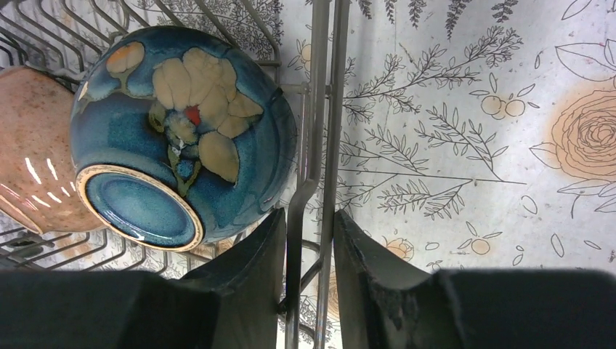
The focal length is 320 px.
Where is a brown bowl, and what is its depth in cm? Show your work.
Location: (41, 203)
Endpoints: (43, 75), (51, 230)
Span in the image = √((51 - 43)² + (230 - 75)²) = 155 px
Physical span ≈ 10.2 cm
Depth = focal length · physical span / span in the image = 320 · 10.2 / 155 = 21.1 cm
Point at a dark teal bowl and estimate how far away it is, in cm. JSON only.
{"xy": [184, 129], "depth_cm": 12.9}
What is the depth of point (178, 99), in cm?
12.9
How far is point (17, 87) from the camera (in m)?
0.19
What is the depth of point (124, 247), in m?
0.32
